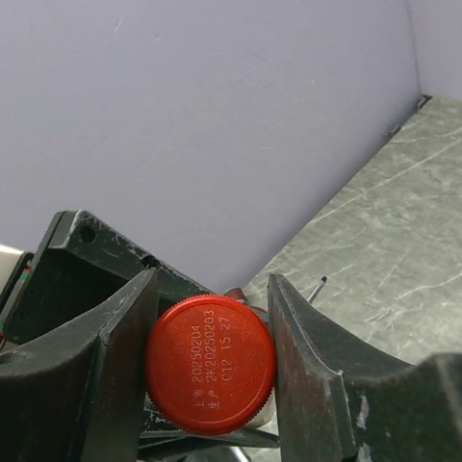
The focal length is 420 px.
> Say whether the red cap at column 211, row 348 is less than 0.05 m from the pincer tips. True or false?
true
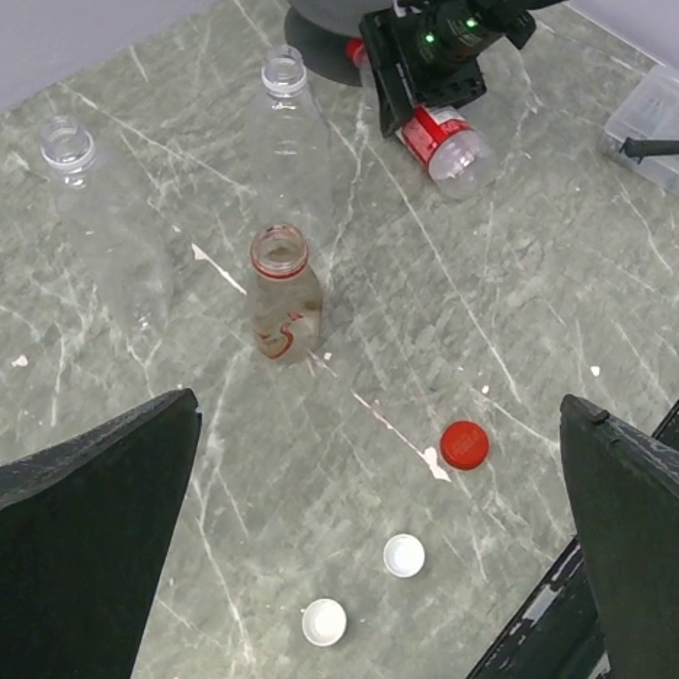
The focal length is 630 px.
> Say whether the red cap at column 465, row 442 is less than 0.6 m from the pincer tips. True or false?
true
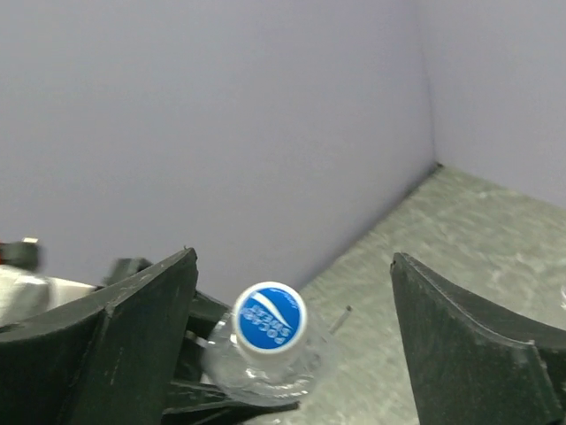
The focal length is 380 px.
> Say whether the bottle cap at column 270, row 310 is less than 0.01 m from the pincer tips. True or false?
false
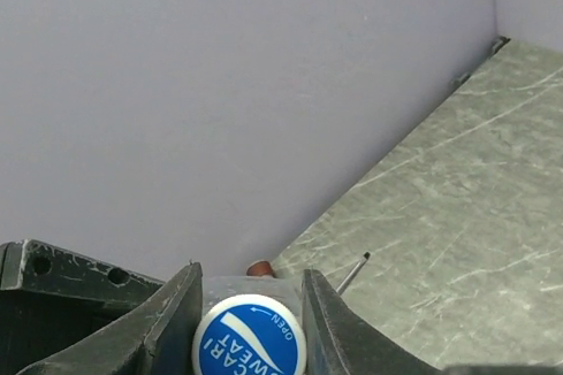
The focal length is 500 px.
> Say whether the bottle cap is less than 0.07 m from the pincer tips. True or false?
true
